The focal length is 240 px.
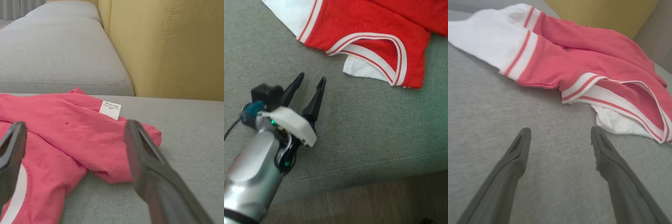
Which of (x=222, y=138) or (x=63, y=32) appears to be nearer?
(x=222, y=138)

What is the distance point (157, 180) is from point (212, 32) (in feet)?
1.795

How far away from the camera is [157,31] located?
585 millimetres

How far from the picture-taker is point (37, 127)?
0.271 metres

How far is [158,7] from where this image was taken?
22.57 inches

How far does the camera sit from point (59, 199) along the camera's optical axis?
0.205m

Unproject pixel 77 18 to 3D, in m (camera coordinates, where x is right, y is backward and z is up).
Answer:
(-0.197, -1.396, 0.542)

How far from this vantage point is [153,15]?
59.7 cm

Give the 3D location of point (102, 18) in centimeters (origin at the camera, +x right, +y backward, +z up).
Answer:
(-6.8, -183.5, 70.4)

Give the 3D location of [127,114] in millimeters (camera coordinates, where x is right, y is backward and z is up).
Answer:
(23, -400, -3)

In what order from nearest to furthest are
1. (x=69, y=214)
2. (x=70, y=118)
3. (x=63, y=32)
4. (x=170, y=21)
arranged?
(x=69, y=214)
(x=70, y=118)
(x=170, y=21)
(x=63, y=32)

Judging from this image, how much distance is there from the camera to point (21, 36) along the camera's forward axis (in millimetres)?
889

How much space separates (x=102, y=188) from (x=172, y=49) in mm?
414

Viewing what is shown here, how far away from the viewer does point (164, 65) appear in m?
0.596

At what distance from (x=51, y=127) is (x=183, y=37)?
404mm

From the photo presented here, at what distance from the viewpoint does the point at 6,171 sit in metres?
0.076

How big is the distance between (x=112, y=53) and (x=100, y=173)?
26.81 inches

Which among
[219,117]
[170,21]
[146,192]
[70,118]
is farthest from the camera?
[170,21]

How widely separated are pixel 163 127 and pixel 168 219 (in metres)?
0.310

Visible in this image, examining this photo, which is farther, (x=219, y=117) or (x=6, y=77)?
(x=6, y=77)

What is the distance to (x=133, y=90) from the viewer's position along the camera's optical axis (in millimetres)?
703

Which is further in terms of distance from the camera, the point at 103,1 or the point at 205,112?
the point at 103,1

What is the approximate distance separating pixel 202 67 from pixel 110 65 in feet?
0.836
